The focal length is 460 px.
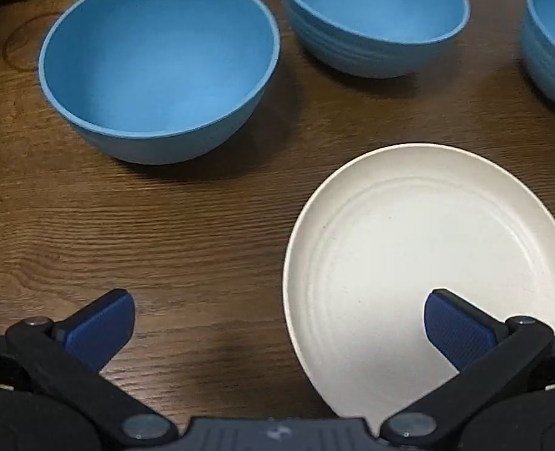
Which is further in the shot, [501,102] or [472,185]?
[501,102]

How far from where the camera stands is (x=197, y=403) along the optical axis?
0.232 meters

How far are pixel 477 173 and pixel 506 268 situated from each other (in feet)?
0.223

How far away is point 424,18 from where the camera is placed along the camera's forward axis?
0.338 meters

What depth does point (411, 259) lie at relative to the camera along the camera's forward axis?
0.904 feet

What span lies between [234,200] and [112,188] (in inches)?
3.13

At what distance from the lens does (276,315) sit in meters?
0.257

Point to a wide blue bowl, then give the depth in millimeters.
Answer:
(160,66), 306 millimeters

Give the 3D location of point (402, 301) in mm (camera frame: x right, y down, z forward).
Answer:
(74, 46, 264)

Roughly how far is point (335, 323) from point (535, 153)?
22.2cm

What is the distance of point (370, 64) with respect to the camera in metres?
0.294

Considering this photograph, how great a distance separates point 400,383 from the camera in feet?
0.802

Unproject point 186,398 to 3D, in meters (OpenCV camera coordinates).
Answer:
(-0.049, 0.094, 0.232)

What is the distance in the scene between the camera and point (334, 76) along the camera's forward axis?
341 mm

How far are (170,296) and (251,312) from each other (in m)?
0.047

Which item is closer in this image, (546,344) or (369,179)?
(546,344)

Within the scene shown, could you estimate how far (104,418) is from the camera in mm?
65

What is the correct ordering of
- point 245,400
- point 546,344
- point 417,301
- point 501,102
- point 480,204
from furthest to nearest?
point 501,102
point 480,204
point 417,301
point 245,400
point 546,344

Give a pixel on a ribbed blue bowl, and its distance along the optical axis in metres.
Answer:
(373,1), 0.356 metres

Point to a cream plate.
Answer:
(429,262)
